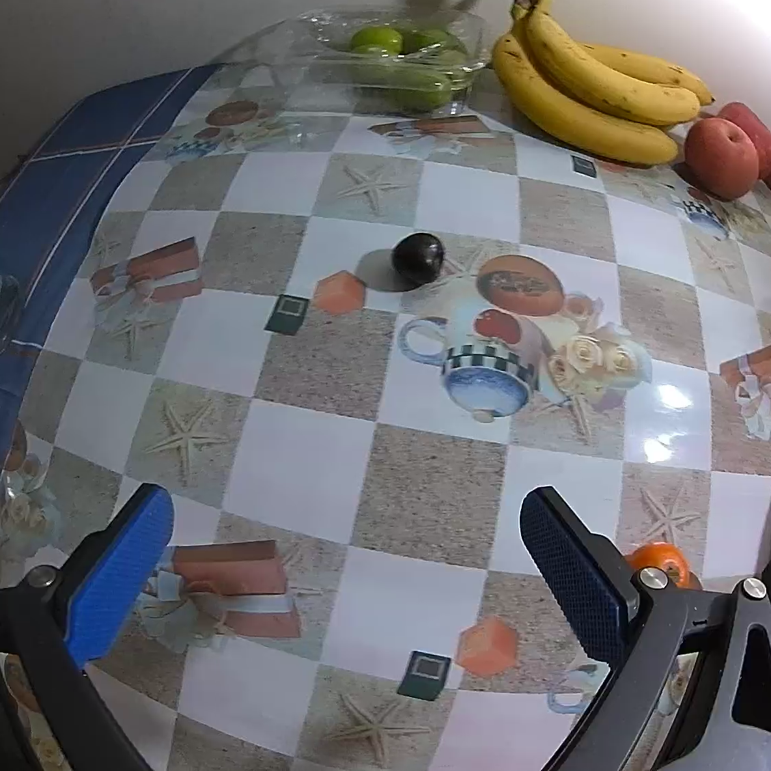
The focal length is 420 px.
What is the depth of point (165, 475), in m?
0.210
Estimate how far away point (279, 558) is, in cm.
18.7
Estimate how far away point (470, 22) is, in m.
0.292
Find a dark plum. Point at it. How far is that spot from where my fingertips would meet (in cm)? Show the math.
Where the fingertips would meet: pixel (342, 473), depth ≈ 13.1 cm
Dark plum: pixel (418, 271), depth ≈ 22.0 cm
Ahead = object depth − fingertip depth = 22.0 − 13.1 = 8.9 cm
Right of the fingertips ≈ 4.1 cm
Down from the fingertips ≈ -8.5 cm
Distance = √(ahead² + right² + down²) = √(8.9² + 4.1² + (-8.5)²) = 13.0 cm
